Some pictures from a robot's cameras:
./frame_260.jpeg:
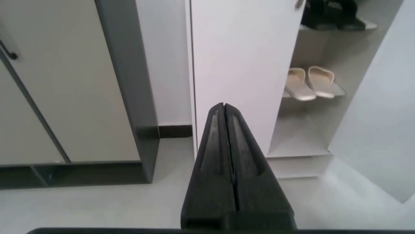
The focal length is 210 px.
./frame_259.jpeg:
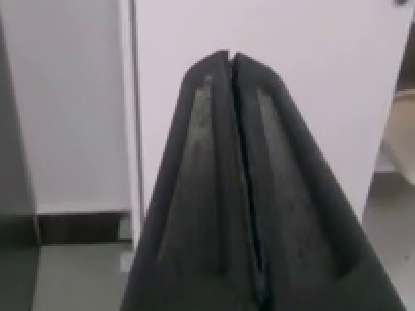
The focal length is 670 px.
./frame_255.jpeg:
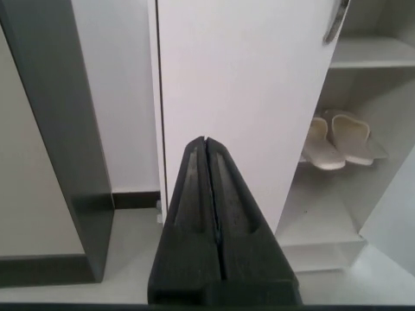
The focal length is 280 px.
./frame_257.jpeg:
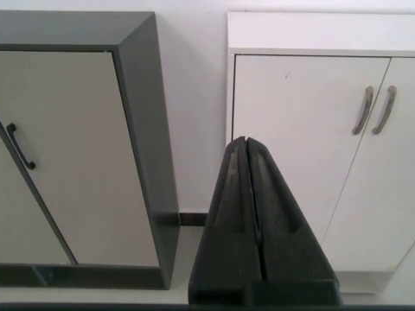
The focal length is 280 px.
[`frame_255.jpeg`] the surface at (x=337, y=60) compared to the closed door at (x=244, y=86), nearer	the closed door at (x=244, y=86)
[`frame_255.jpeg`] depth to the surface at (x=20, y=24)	37.1 centimetres
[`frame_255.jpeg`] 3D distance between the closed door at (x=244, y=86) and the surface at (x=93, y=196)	48.2 centimetres
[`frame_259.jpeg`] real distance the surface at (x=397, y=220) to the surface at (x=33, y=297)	59.0 centimetres
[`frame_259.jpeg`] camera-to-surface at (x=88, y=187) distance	110.9 centimetres
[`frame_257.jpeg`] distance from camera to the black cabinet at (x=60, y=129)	57.1 centimetres
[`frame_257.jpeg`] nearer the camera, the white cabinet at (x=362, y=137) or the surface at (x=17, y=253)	the white cabinet at (x=362, y=137)
